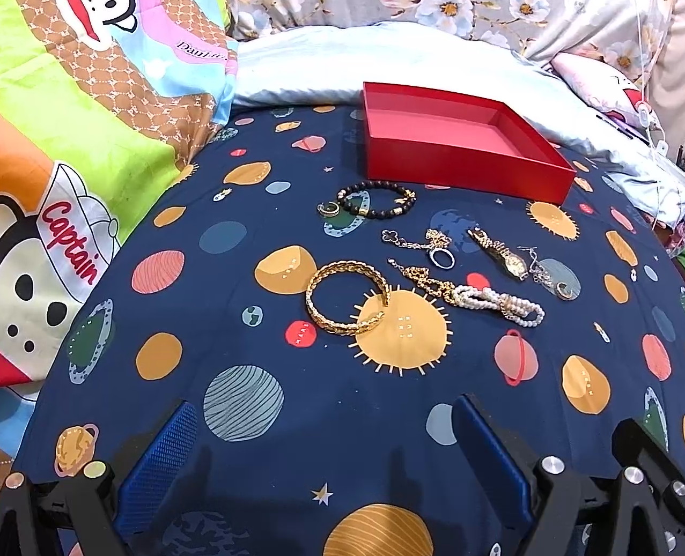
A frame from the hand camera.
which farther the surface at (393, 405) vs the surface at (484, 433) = The surface at (393, 405)
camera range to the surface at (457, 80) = 57.4cm
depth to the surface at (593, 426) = 15.7cm
